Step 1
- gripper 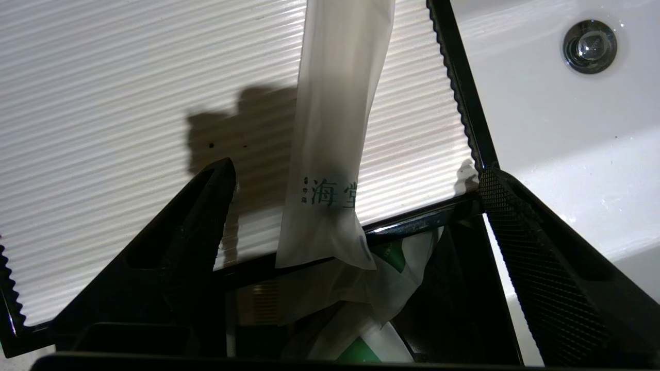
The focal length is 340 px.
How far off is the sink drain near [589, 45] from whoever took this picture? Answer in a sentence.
The sink drain near [589, 45] sits about 353 millimeters away.

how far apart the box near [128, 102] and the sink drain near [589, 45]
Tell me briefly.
Close to 435 millimeters.

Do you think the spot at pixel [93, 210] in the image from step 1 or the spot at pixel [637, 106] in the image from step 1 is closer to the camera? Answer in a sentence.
The spot at pixel [93, 210] in the image from step 1 is closer.

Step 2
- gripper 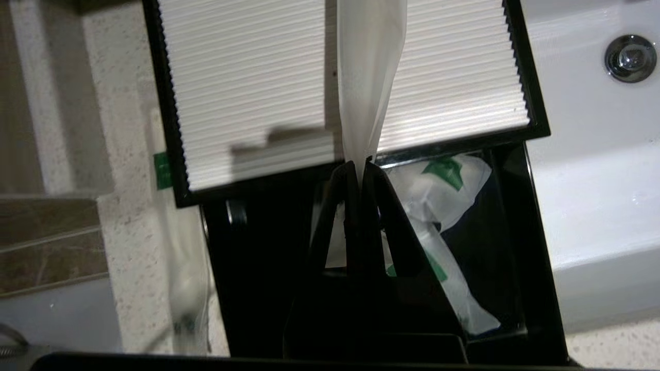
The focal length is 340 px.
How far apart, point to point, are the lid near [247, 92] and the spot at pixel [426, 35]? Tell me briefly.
Around 111 millimeters.

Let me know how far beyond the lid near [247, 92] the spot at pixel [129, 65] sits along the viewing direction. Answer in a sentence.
It's 88 millimeters farther away.

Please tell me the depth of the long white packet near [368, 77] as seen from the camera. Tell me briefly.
138 millimeters.

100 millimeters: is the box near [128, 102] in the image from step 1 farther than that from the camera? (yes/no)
yes

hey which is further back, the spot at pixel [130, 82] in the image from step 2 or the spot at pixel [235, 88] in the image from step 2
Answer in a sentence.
That's the spot at pixel [130, 82] in the image from step 2.

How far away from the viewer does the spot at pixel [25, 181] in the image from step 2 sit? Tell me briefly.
About 214 millimeters from the camera.

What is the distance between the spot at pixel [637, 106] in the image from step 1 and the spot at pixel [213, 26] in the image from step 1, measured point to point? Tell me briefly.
Looks like 433 millimeters.

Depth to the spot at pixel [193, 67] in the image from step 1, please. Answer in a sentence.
I'd say 139 millimeters.

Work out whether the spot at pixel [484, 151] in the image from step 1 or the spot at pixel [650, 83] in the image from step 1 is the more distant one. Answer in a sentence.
That would be the spot at pixel [650, 83] in the image from step 1.

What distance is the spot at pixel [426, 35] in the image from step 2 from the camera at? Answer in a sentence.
The spot at pixel [426, 35] in the image from step 2 sits about 199 millimeters away.

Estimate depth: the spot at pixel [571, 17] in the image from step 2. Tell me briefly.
Approximately 379 millimeters.

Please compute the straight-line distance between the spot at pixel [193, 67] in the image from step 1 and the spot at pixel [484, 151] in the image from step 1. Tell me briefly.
Looks like 130 millimeters.

